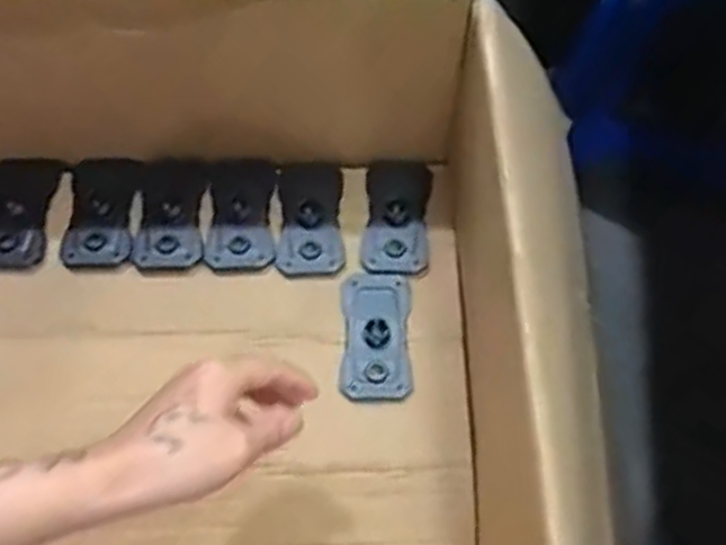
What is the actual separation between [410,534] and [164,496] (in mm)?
270

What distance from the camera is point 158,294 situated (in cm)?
70.4

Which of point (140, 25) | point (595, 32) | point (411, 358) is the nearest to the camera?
point (140, 25)

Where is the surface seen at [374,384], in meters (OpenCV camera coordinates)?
(0.009, 0.094, 0.661)

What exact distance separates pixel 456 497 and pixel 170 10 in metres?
0.43

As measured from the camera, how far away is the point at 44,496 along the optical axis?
0.39 m

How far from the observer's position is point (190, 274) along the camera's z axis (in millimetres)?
705

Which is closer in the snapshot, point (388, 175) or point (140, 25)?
point (140, 25)

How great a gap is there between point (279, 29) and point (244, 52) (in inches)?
1.77

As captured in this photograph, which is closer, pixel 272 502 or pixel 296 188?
pixel 272 502

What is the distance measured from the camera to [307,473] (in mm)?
641

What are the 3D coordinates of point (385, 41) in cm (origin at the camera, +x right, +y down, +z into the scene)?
(1.7, -17.3, 59.2)

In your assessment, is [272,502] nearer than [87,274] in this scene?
Yes

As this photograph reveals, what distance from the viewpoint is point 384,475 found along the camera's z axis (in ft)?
2.12

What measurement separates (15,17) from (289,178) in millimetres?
263

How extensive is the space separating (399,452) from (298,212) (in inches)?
9.01

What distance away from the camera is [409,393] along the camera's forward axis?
0.66m

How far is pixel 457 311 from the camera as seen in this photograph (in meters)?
0.69

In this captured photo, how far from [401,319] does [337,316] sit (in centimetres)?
5.6

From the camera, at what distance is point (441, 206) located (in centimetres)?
72.6

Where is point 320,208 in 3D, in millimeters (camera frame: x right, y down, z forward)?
(-39, -58, 720)

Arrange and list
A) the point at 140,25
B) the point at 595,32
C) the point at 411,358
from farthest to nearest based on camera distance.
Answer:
1. the point at 595,32
2. the point at 411,358
3. the point at 140,25

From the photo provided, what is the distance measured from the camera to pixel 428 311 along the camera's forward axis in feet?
2.28
